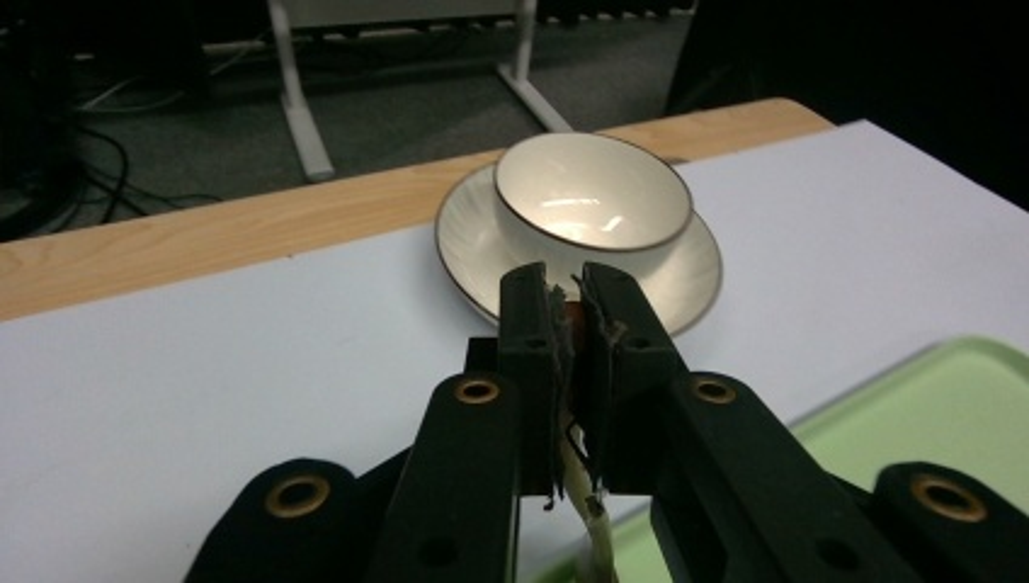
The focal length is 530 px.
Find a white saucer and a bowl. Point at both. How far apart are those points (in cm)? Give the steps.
White saucer: pixel (680, 285), depth ~ 33.5 cm
Bowl: pixel (595, 200), depth ~ 34.7 cm
Offset in the image plane ~ 7.7 cm
Depth offset = 34.7 - 33.5 = 1.2 cm
Straight-line distance = sqrt(offset in the image plane**2 + depth offset**2) = sqrt(7.7**2 + 1.2**2) = 7.8 cm
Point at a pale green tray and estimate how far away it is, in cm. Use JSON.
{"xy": [940, 411], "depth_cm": 30.7}
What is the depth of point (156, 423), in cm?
25.3
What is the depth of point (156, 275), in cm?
33.9
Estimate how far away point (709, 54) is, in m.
1.451
